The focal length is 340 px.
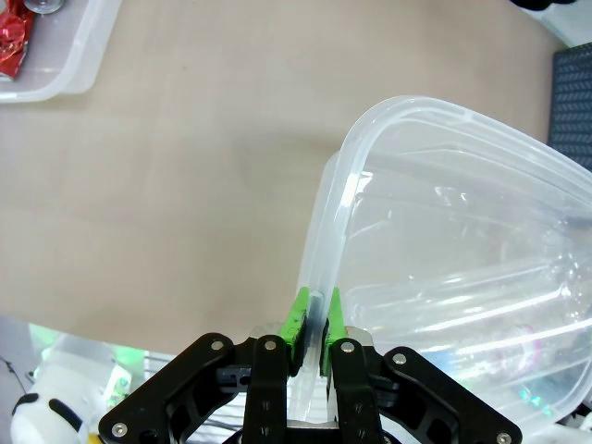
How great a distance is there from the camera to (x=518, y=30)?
38.0 centimetres

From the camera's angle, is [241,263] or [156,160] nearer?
[156,160]

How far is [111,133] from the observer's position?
321mm

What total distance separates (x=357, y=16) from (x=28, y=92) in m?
0.410

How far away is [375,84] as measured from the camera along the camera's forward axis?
0.363m

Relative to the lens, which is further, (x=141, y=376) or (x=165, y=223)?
(x=141, y=376)

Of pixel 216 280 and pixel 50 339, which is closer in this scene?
pixel 216 280

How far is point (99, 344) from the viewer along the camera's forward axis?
1.594 feet

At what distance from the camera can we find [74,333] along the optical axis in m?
0.356

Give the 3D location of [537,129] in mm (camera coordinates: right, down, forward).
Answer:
(384, -154, 419)

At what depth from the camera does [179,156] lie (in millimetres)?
341

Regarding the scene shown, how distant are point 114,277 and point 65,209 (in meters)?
0.100

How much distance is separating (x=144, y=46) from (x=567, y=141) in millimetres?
588

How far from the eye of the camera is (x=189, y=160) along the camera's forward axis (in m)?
0.344

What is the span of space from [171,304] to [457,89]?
1.485 feet

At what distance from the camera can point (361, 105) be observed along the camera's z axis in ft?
1.198

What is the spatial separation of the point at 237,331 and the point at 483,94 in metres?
0.455

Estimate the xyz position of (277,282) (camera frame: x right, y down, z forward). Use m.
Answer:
(-0.021, 0.065, 0.389)

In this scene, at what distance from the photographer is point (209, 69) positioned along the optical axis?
1.074ft

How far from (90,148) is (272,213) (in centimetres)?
22.2

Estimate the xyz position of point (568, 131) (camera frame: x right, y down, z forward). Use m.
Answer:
(0.415, -0.145, 0.375)
